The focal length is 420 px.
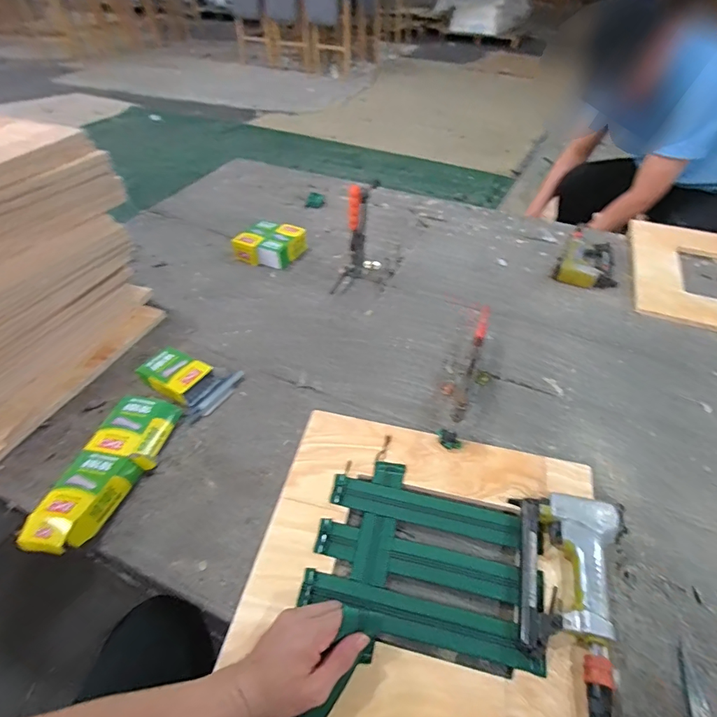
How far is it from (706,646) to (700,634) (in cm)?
1.2

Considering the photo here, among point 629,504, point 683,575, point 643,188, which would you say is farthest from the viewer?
point 643,188

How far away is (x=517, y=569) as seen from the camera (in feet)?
1.72

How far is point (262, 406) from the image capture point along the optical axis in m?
0.74

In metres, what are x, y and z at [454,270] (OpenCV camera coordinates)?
(0.232, -0.211, 1.030)

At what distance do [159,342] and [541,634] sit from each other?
0.79 meters

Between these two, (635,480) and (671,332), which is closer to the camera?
(635,480)

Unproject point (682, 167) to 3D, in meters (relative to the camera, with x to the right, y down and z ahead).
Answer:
(0.856, -0.503, 1.127)

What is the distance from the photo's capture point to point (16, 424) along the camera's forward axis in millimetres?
679

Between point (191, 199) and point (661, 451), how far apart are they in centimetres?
134.8

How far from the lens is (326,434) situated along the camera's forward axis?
675 millimetres

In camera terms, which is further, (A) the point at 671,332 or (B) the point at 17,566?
(B) the point at 17,566

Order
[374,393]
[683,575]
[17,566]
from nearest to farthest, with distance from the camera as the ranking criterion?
[683,575] → [374,393] → [17,566]

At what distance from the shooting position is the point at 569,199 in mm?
1526

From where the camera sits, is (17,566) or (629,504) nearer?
(629,504)

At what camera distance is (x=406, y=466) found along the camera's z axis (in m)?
0.63

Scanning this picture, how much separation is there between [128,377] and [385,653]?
2.081 feet

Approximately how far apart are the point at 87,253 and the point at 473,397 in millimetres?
695

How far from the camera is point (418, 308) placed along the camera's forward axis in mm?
924

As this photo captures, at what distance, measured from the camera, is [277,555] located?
54.1 centimetres

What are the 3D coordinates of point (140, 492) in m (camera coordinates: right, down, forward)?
(-0.318, 0.197, 0.618)

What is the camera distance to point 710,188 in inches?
48.00

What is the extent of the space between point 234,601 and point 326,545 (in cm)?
12.7
